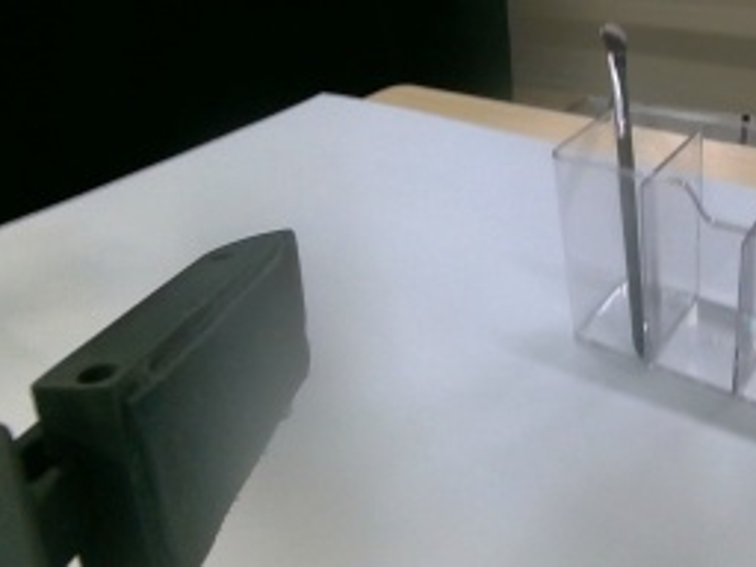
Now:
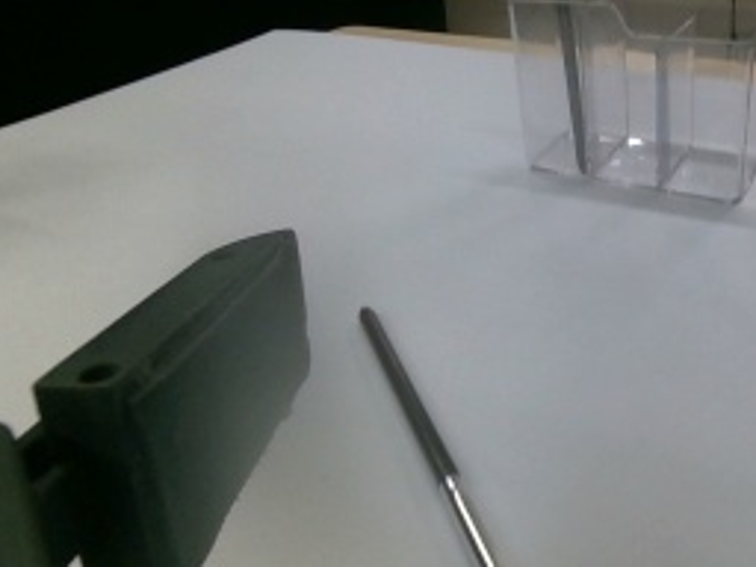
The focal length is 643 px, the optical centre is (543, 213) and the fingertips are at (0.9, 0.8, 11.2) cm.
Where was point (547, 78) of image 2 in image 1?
[599, 222]
